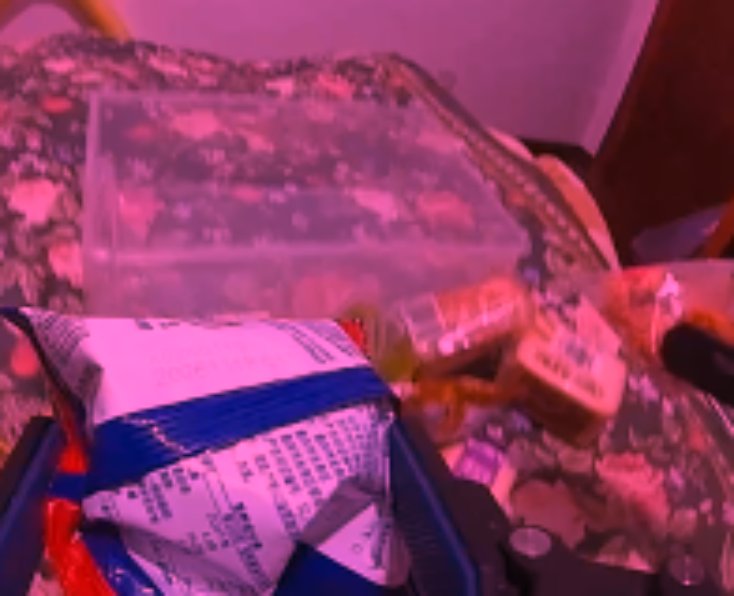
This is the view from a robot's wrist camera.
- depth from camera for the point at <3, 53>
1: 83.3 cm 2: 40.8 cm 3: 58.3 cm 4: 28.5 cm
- 3: 58.3 cm
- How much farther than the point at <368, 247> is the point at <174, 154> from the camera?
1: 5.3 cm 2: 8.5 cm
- 2: 8.5 cm
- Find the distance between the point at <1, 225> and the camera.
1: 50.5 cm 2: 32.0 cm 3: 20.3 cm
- 2: 32.0 cm
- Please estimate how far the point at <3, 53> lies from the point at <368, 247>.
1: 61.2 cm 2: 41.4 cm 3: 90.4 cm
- 1: 61.2 cm
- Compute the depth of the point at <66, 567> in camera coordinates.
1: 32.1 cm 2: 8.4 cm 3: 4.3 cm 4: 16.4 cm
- 2: 8.4 cm
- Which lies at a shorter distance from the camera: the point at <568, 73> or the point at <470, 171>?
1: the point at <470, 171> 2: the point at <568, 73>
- 1: the point at <470, 171>
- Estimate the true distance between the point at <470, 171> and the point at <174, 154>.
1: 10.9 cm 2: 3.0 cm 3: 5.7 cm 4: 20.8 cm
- 4: 20.8 cm
